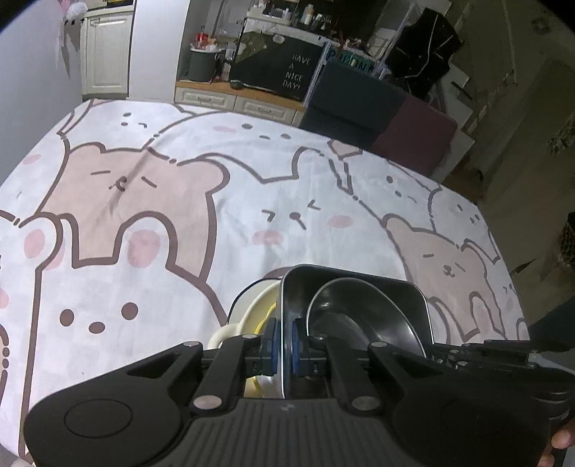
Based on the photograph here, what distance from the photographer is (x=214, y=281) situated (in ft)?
1.040

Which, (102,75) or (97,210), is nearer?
(97,210)

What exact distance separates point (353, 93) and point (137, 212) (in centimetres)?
107.4

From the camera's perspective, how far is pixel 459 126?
1.786 metres

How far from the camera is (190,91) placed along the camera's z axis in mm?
1707

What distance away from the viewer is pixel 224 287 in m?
0.317

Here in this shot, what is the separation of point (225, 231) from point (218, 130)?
0.890 ft

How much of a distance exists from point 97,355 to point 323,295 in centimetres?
24.5

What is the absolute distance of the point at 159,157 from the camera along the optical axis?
1.325 feet

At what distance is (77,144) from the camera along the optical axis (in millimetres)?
365

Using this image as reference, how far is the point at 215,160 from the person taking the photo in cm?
43.9

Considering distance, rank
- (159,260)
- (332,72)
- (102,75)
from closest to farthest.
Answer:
(159,260), (332,72), (102,75)

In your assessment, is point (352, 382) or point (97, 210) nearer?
point (352, 382)

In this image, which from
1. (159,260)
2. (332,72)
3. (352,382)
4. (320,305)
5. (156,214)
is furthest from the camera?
(332,72)

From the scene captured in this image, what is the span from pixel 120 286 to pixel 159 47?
2086mm

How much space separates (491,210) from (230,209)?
3.132 m

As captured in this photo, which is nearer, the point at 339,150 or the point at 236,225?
the point at 236,225

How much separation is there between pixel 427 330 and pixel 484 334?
37.2 cm

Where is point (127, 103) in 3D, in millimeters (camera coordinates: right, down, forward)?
(-385, -384, 479)

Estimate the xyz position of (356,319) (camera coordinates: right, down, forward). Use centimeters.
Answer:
(5.3, 4.4, 19.6)

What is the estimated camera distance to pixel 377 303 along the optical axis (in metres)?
0.194

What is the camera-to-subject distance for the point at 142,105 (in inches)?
19.12

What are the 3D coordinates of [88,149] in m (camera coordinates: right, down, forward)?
(-0.371, -0.210, 0.366)
